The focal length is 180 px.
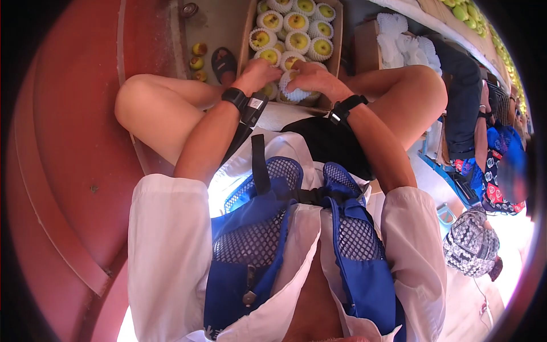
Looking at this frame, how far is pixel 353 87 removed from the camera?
42.1cm

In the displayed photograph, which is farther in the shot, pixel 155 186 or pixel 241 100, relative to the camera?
pixel 241 100

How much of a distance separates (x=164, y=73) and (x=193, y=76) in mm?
143

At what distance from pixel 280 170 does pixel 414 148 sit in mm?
901

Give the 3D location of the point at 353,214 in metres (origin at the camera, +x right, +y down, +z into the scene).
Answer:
(0.118, 0.054, 0.229)

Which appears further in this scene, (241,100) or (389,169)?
(241,100)

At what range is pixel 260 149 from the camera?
1.284 feet

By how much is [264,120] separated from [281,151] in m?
0.359

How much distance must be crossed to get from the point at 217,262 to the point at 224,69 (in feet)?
2.143

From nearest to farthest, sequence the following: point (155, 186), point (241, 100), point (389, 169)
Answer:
point (155, 186) → point (389, 169) → point (241, 100)

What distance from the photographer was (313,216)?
188 millimetres

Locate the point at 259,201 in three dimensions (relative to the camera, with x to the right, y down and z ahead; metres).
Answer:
(-0.019, 0.038, 0.267)

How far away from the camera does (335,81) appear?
282mm

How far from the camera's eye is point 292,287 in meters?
0.110

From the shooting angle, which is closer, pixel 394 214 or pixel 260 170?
pixel 394 214

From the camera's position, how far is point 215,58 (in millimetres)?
549

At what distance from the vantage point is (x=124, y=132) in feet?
0.960

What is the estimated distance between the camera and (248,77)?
33.2cm

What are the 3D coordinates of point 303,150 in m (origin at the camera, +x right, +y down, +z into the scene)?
(0.070, -0.057, 0.377)

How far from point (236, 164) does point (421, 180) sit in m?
1.123

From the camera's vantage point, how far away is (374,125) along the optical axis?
26.4cm

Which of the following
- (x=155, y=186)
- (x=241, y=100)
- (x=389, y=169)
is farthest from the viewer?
(x=241, y=100)

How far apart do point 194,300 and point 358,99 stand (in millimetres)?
415
